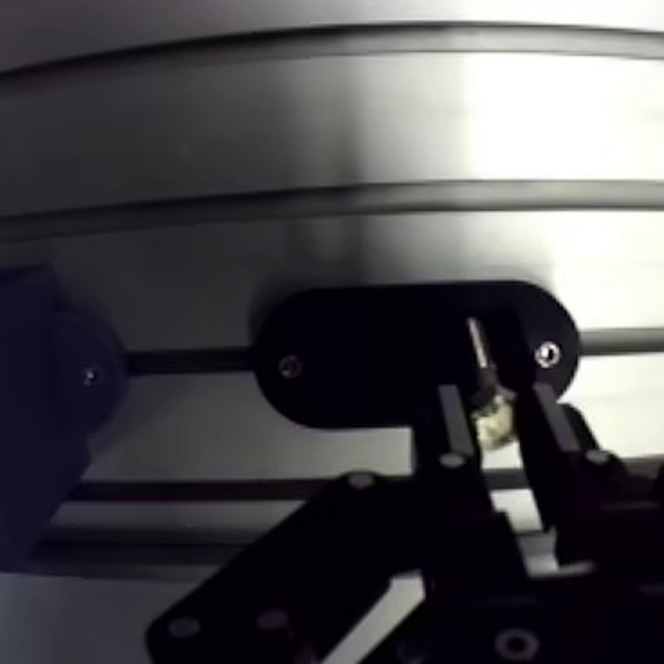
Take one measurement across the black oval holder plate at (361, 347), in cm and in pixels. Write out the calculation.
True size ≈ 10.3 cm
Opposite edges: (253, 362), (579, 348)
Size in pixels = √((579 − 253)² + (362 − 348)²) = 326 px
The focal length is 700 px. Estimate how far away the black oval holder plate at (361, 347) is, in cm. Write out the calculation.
Depth = focal length × true size / size in pixels = 700 × 10.3 / 326 = 22.1 cm
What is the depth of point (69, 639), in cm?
25.2
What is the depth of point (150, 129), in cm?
20.1
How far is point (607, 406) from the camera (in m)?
0.234
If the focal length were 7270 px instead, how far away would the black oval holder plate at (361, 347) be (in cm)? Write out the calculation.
Depth = focal length × true size / size in pixels = 7270 × 10.3 / 326 = 229.7 cm
